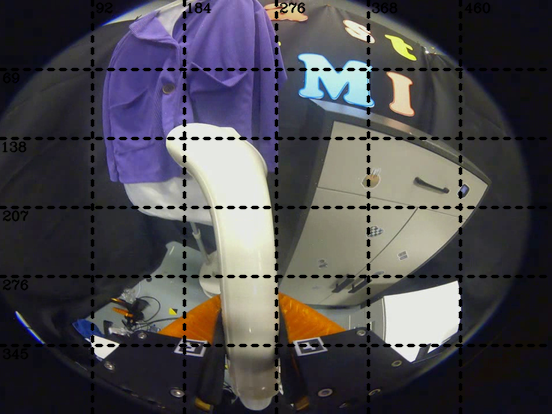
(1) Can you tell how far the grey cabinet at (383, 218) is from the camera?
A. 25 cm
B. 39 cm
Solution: B
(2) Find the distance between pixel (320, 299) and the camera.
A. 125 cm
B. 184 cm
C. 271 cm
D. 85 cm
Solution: D
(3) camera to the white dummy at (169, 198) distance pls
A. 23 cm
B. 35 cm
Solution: B
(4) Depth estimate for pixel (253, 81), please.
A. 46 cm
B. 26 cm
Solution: B
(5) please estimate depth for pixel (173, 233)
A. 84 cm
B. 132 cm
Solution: B
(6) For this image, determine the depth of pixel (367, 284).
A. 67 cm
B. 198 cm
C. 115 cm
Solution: A
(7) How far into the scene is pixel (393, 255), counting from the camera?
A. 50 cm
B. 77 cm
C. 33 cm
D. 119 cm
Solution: A
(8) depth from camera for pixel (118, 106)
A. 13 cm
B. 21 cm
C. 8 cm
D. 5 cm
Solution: B
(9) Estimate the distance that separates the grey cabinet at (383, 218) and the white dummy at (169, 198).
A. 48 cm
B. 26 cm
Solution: A
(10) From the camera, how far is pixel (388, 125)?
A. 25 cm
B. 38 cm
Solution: A
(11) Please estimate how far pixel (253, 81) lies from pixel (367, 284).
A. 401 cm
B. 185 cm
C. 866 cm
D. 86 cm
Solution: D
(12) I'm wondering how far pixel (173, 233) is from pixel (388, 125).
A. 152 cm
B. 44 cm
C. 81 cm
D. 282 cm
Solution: A
